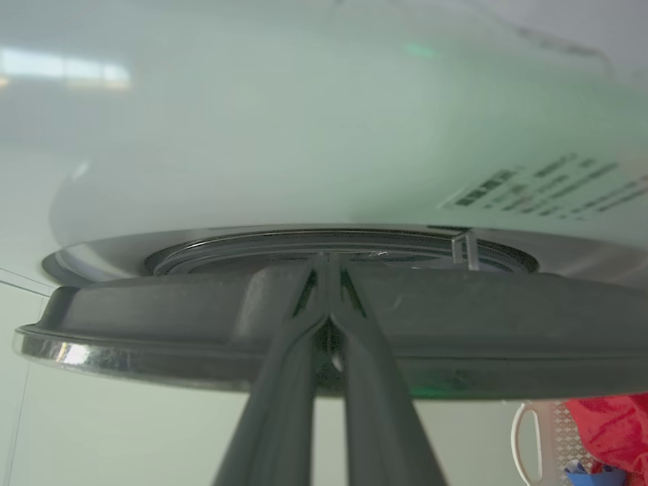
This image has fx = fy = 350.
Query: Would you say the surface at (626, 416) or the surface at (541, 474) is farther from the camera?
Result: The surface at (541, 474).
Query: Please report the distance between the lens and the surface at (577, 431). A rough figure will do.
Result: 50 centimeters.
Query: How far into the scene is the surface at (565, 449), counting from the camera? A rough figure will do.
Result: 50 centimeters.
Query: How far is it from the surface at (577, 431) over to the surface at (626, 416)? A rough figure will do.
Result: 11 centimeters.
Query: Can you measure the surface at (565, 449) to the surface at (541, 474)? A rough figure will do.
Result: 5 centimeters.
